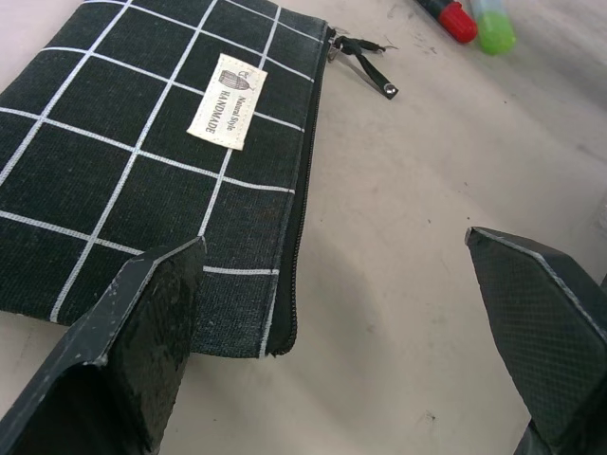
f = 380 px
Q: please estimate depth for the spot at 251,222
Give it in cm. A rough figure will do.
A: I'd say 13cm.
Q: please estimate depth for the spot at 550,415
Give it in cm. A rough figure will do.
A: I'd say 6cm.
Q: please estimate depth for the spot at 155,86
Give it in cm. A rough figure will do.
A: I'd say 15cm.
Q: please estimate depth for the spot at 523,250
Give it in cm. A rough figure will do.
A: I'd say 7cm.
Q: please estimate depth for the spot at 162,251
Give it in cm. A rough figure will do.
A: I'd say 8cm.
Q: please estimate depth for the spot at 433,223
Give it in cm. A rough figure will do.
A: I'd say 18cm.
